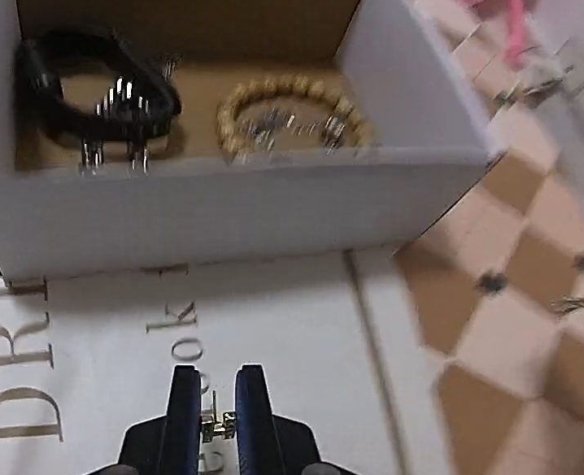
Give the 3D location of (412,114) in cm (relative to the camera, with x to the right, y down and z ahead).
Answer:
(5.6, -5.5, 21.7)

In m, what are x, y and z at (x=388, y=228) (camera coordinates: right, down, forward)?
(0.041, -0.004, 0.208)

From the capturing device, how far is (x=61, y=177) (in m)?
0.119

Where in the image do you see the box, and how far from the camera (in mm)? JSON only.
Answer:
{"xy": [211, 218], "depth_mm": 161}

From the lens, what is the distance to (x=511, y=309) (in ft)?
0.768

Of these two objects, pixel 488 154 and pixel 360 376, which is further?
pixel 360 376

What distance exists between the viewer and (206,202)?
0.491ft

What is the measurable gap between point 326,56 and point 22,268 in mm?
196

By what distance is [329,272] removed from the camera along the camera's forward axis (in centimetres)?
21.3

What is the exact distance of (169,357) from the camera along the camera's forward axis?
6.91 inches

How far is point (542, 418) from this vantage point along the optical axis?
21.2 cm

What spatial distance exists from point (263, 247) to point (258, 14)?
12.0 centimetres

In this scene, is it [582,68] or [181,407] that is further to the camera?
[582,68]

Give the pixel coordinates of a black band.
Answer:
(93, 88)

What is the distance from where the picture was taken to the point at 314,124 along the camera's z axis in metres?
0.246

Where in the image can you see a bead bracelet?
(296, 112)

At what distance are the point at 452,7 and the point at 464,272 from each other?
237 millimetres

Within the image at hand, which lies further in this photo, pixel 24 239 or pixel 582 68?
pixel 582 68

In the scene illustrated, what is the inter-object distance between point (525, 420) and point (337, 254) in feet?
0.401

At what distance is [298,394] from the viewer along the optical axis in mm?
184
